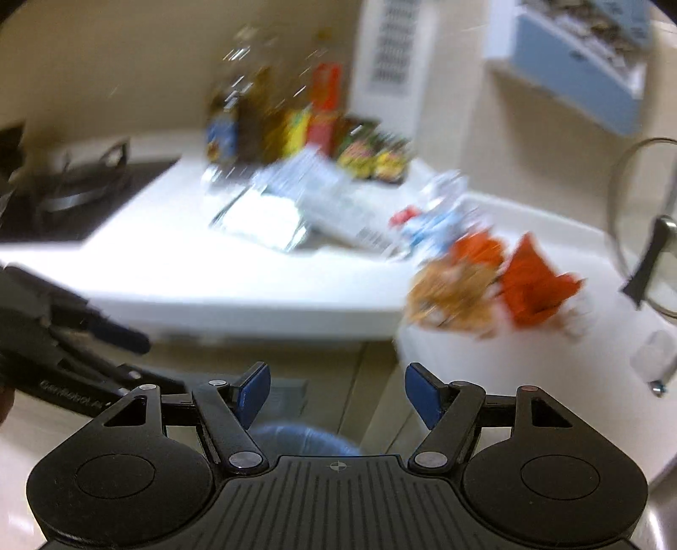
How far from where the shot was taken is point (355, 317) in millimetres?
277

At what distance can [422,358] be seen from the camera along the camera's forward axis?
242mm

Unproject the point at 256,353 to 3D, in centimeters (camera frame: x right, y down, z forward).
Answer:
(-8.4, 6.5, 32.4)

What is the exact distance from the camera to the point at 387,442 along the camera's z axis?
0.36 meters

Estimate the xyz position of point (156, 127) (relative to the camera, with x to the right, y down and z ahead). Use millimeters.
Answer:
(-453, -419, 625)

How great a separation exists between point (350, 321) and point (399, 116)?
0.50m

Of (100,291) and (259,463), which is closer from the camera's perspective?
(259,463)

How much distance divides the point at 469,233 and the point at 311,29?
1.699ft

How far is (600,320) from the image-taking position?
0.32m

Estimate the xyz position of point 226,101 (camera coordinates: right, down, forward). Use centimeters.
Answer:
(-17.8, -31.2, 42.6)

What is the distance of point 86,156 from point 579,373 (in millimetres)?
1047

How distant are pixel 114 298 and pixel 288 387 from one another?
8.67 inches

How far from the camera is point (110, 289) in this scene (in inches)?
9.56

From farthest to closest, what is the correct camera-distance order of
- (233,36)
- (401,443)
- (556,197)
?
(233,36) > (556,197) > (401,443)

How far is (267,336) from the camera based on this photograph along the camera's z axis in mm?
279

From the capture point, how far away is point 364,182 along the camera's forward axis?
58.4cm

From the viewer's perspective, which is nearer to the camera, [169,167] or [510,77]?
[510,77]

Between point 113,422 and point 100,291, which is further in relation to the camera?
point 100,291

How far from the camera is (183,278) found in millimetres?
271

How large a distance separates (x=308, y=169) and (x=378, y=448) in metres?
0.40

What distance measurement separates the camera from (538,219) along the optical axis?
46.8 centimetres

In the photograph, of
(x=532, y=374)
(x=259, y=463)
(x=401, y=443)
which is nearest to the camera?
(x=259, y=463)

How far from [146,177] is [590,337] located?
0.75 meters
